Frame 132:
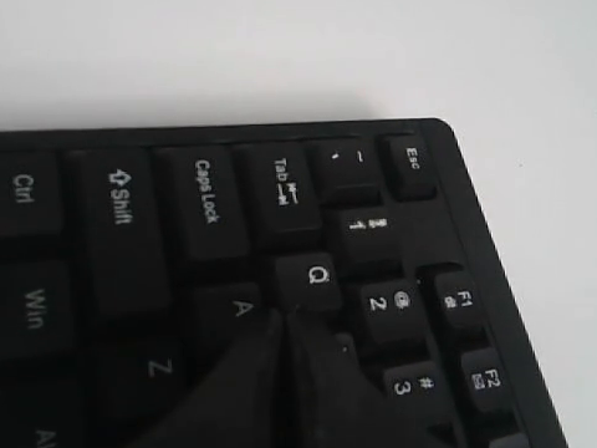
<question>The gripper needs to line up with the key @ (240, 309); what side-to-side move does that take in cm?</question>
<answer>Left by 0.9 cm</answer>
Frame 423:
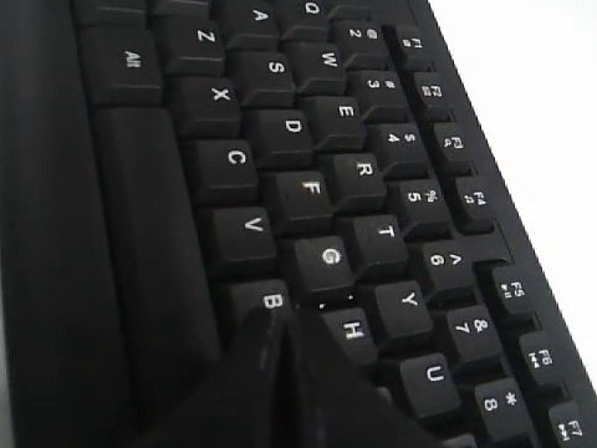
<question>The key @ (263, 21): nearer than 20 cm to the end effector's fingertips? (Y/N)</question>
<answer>Y</answer>
